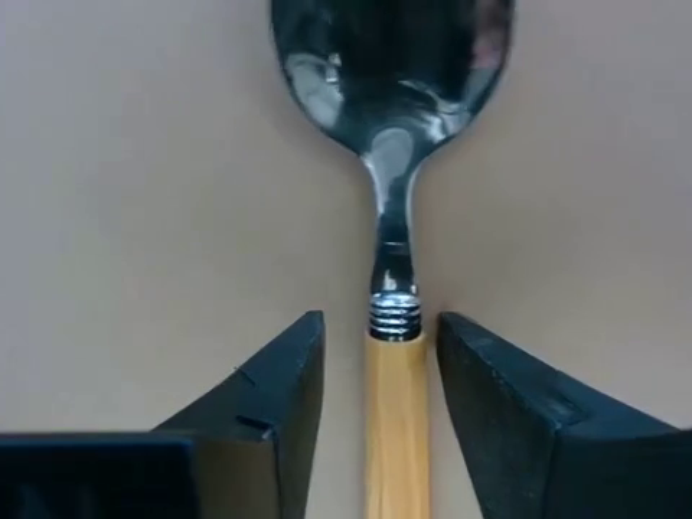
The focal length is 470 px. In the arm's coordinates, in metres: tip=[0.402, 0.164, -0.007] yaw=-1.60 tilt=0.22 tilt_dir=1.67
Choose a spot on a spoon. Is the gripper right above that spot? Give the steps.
Spoon: pixel (395, 62)
Spot straight below the gripper: (394, 339)
Error right in the image ≈ -0.002 m
Error up in the image ≈ 0.060 m
Image right, in the arm's axes = (cos(yaw), sin(yaw)) = (cos(-1.60), sin(-1.60)) = (-0.029, -1.000)
Image up, in the arm's axes = (-sin(yaw), cos(yaw)) = (1.000, -0.029)
Move = error right * image right + error up * image up = -0.002 * (-0.029, -1.000) + 0.060 * (1.000, -0.029) = (0.060, 0.000) m
New position = tip + move = (0.402, 0.164) + (0.060, 0.000) = (0.462, 0.164) m
Distance to move = sqrt(0.060^2 + 0.000^2) = 0.060 m
Lined up (within 0.02 m)? 0.060 >= 0.02, so no
